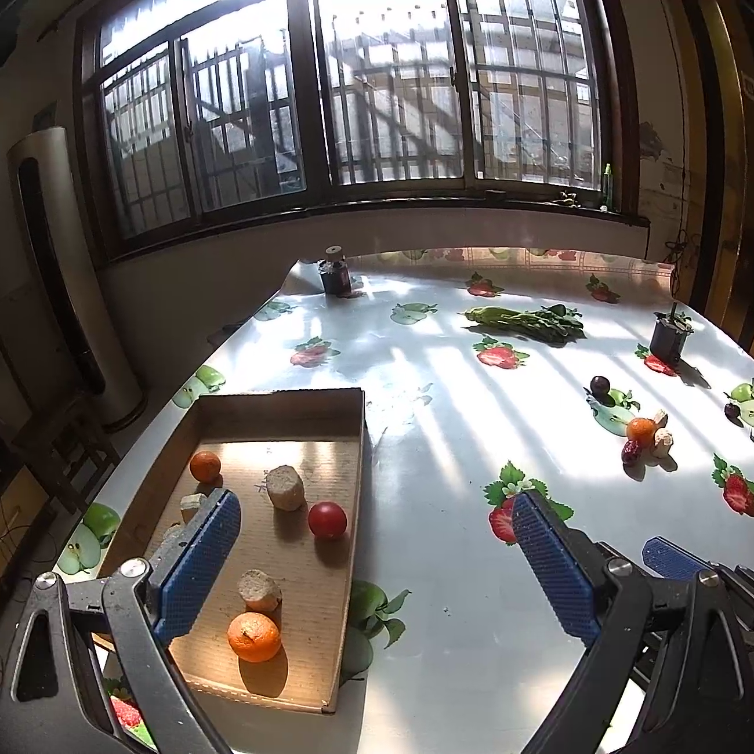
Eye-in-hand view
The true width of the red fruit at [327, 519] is 30 millimetres.
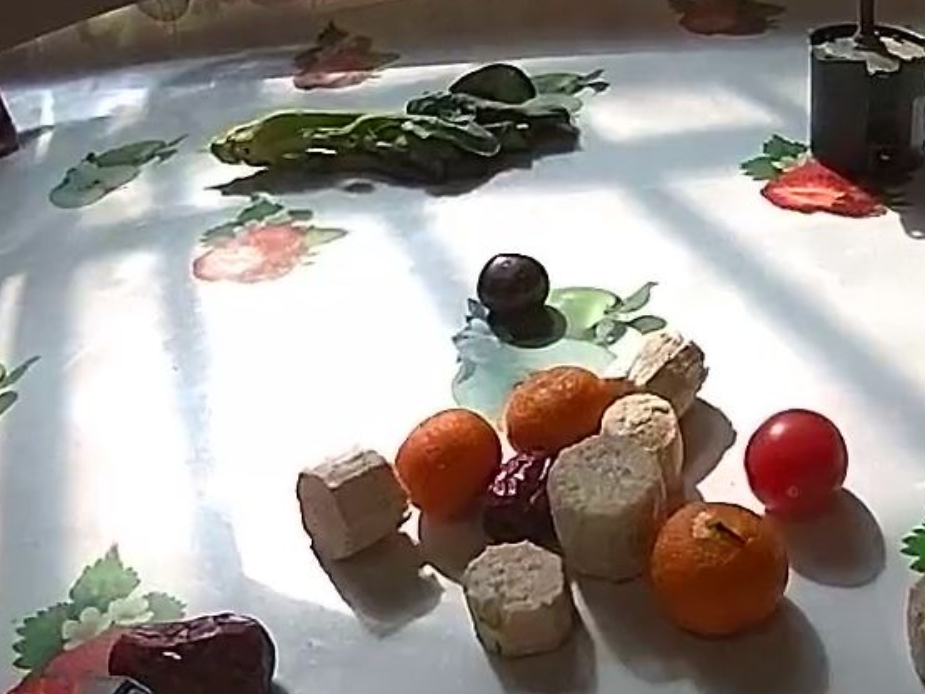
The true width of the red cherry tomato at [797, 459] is 29 millimetres.
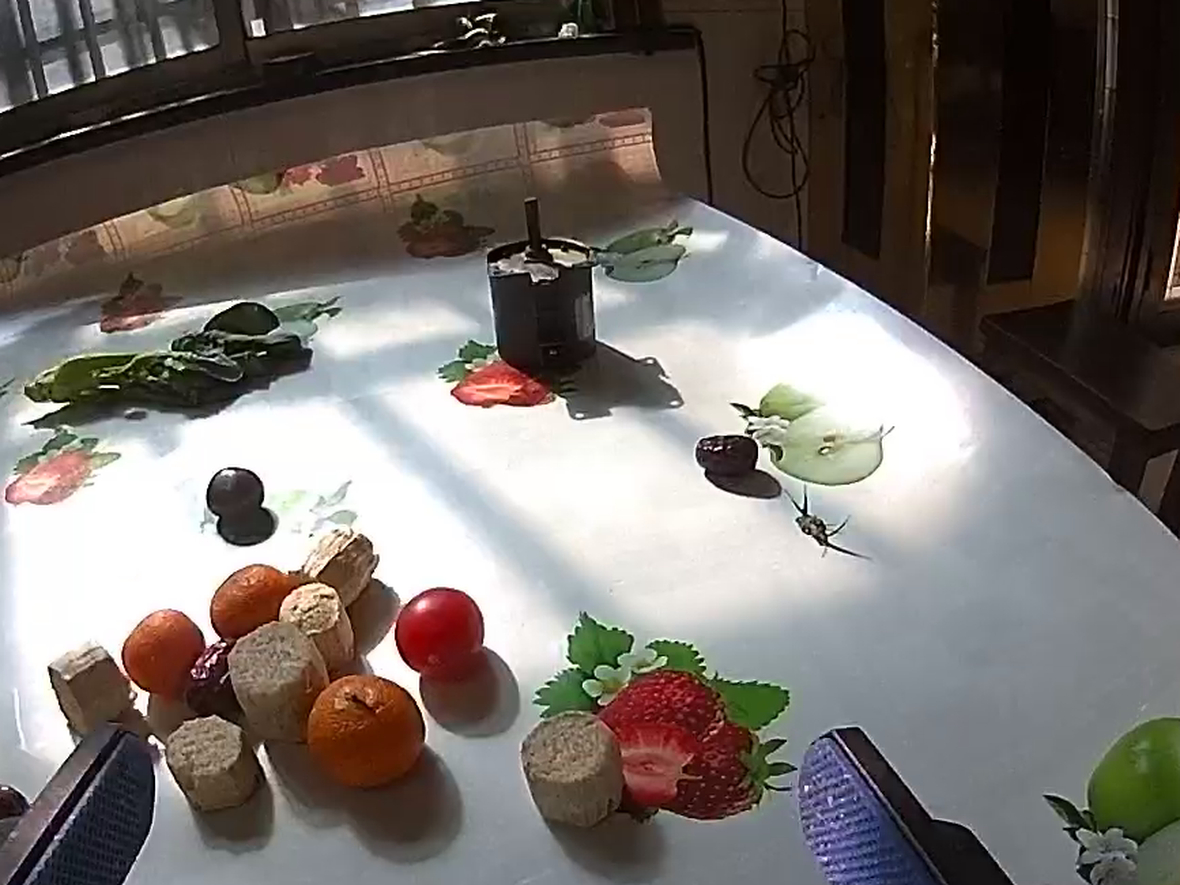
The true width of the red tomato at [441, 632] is 29 millimetres.
